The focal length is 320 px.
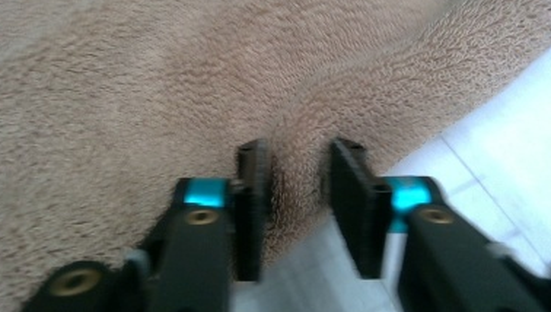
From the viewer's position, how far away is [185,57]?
0.132 meters

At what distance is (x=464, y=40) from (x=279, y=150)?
2.79 inches

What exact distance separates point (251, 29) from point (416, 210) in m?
0.100

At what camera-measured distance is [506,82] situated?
0.356ft

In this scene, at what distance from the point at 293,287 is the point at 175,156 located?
0.198 feet

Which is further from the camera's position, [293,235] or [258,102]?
[258,102]

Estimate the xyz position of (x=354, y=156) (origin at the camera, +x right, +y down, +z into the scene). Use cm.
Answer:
(2.2, 0.0, 8.9)

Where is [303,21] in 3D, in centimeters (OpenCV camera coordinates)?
(1.2, -5.7, 13.4)

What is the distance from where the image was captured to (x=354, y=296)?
100 mm

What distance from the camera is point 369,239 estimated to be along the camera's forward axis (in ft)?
0.242

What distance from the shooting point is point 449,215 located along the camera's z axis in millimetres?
71

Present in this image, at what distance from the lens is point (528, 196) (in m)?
0.108

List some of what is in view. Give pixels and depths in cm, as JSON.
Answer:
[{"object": "white mat", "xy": [509, 177], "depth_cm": 11.1}]

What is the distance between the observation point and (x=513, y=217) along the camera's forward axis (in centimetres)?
10.6

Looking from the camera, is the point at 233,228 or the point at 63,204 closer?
the point at 233,228

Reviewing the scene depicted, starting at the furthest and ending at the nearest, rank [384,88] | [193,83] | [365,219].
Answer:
[193,83] → [384,88] → [365,219]

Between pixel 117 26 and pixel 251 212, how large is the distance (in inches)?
4.81

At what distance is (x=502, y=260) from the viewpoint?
0.204 feet
